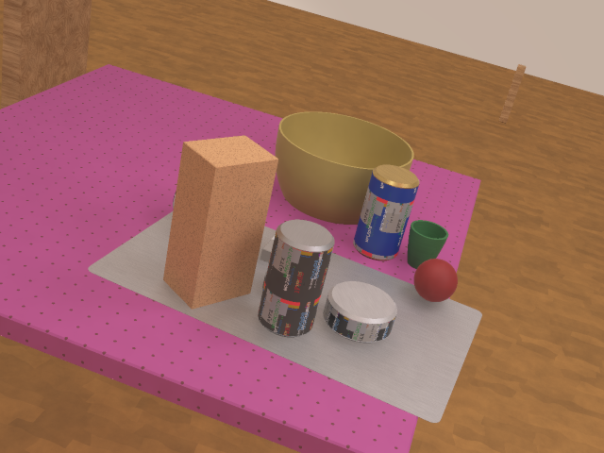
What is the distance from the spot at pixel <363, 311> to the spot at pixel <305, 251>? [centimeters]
12.3
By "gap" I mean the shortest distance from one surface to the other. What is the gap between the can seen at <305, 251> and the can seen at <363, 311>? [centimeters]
1.5
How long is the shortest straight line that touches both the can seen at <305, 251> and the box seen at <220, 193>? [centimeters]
3.0
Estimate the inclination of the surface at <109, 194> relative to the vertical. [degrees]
90
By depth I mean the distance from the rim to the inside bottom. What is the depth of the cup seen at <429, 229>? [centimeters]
5.3
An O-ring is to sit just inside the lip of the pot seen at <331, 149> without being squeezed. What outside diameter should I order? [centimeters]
20.5
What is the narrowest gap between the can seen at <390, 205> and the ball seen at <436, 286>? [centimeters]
6.2
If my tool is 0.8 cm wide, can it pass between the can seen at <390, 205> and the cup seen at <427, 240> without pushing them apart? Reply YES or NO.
NO
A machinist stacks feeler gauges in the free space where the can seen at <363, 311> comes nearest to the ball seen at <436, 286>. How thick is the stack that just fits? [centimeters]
6.5
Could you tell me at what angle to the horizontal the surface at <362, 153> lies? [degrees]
78
